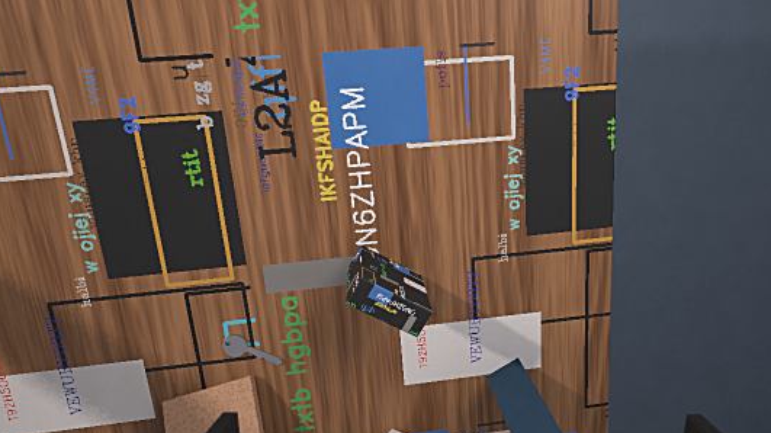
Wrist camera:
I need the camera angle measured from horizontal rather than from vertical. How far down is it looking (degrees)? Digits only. 75
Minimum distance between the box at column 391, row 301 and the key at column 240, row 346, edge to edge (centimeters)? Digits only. 10.0
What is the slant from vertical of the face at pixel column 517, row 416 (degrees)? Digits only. 0
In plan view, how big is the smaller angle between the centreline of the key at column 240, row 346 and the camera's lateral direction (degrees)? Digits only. 17
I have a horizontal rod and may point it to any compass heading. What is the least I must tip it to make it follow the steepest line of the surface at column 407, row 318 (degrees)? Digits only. 0
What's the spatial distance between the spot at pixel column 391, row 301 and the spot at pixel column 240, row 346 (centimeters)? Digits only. 15.8
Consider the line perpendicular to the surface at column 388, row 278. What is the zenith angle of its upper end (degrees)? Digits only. 90
